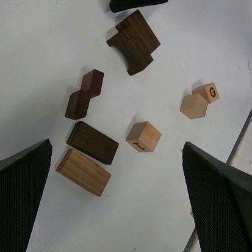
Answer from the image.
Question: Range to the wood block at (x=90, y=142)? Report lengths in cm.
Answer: 28.0

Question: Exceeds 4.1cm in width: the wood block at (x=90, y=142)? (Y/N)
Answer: N.

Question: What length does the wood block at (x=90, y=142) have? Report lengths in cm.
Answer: 6.1

